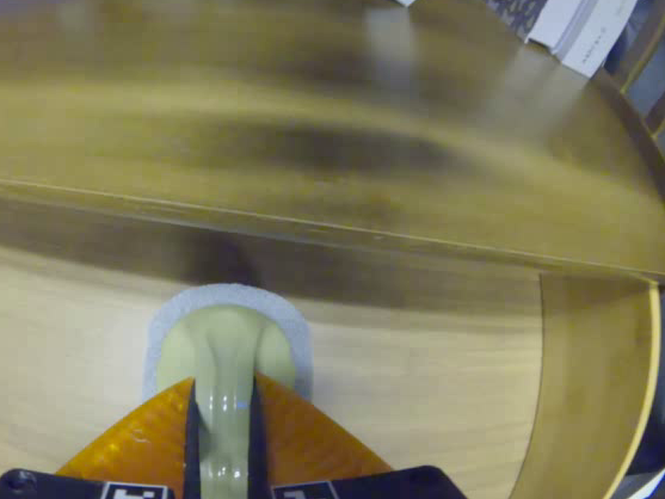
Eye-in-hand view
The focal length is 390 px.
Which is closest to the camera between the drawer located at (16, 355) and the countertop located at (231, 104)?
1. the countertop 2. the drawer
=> 1
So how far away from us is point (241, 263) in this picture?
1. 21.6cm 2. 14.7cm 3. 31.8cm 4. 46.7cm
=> 1
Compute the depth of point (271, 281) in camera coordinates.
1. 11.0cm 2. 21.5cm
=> 2
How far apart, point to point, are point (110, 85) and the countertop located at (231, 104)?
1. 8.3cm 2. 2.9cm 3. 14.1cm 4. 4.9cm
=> 4
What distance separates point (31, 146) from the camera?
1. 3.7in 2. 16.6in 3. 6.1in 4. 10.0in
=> 1
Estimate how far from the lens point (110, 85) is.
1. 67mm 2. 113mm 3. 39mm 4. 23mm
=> 2
